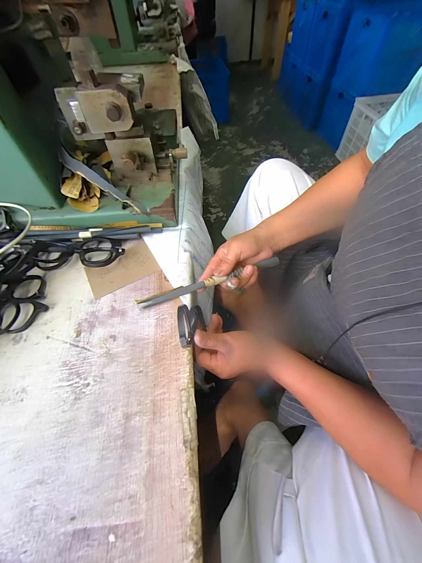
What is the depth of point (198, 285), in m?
0.332
